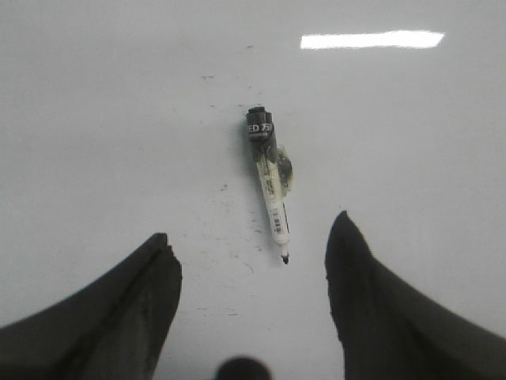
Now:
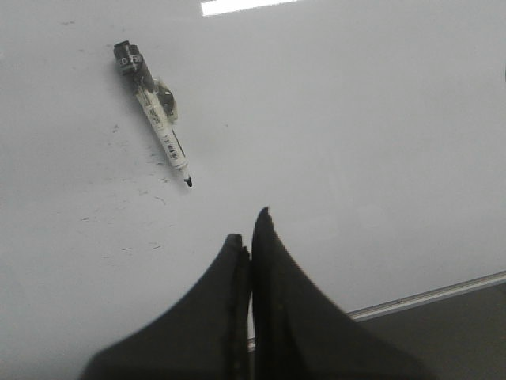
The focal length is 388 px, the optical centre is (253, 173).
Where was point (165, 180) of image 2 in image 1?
[259, 248]
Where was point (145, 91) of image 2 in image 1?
[268, 161]
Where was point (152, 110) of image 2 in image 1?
[269, 180]
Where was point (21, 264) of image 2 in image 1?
hidden
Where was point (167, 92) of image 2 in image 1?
[287, 162]
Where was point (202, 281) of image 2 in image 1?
on the gripper
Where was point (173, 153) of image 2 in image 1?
[278, 228]
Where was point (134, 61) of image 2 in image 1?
[265, 129]
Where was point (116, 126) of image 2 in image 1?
[226, 185]
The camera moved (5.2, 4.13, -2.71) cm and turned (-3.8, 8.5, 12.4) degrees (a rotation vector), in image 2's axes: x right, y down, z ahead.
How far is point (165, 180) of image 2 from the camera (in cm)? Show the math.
In image 1: (259, 248)
Lens distortion: small
With the camera's turn undone = (259, 248) rotated by (3.8, -8.5, -12.4) degrees = (215, 225)
Disparity in x = 215 − 165 = 50 px
Pixels from centre = 215 − 253 = -38 px
Depth = (focal length × move right − pixels from centre × move ahead) ÷ disparity = (388 × 5.2 − (-38) × (-2.71)) ÷ 50 = (2017.6 − 102.98) ÷ 50 = 1914.62 ÷ 50 = 38.3 cm
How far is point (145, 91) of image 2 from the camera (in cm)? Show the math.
In image 1: (268, 161)
Lens distortion: small
With the camera's turn undone = (268, 161) rotated by (3.8, -8.5, -12.4) degrees = (205, 138)
Disparity in x = 205 − 145 = 60 px
Pixels from centre = 205 − 253 = -48 px
Depth = (focal length × move right − pixels from centre × move ahead) ÷ disparity = (388 × 5.2 − (-48) × (-2.71)) ÷ 60 = (2017.6 − 130.08) ÷ 60 = 1887.52 ÷ 60 = 31.5 cm
